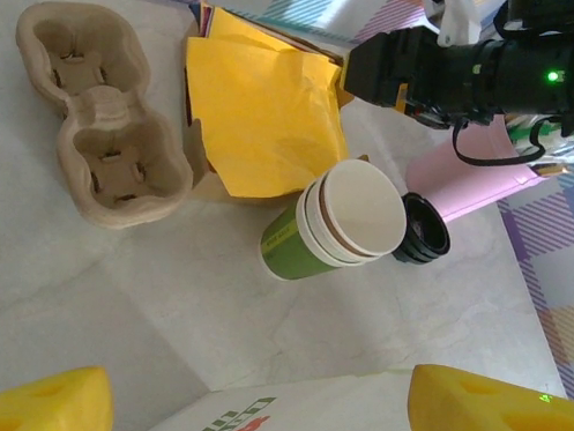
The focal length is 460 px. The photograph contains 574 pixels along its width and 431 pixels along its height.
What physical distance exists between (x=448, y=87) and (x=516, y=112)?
0.181 feet

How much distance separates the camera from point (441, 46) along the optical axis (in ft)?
1.26

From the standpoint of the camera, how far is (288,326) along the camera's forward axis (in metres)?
0.47

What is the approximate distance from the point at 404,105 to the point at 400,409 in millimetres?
274

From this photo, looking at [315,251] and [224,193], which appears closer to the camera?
[315,251]

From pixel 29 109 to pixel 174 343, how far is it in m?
0.26

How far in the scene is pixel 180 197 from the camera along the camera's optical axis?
393 mm

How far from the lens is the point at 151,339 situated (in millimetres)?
394

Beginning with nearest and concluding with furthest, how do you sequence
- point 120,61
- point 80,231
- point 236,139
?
point 80,231 < point 120,61 < point 236,139

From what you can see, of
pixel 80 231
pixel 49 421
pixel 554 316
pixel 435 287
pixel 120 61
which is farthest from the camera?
pixel 554 316

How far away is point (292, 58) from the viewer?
548 mm

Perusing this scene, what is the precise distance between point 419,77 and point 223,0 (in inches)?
13.46

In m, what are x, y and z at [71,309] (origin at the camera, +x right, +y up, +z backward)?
(-0.181, -0.078, -0.366)

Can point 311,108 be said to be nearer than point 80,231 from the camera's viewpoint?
No

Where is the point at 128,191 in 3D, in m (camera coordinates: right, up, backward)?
(-0.146, 0.022, -0.410)

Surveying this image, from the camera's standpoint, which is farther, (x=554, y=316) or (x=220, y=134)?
(x=554, y=316)

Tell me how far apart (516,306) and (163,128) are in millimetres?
591

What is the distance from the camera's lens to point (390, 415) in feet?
0.66

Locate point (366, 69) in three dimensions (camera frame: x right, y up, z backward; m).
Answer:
(0.070, 0.128, -0.405)

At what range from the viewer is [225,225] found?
478 mm

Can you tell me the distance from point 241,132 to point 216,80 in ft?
0.21

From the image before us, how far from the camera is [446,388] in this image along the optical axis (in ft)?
0.26

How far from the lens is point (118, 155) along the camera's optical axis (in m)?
0.42
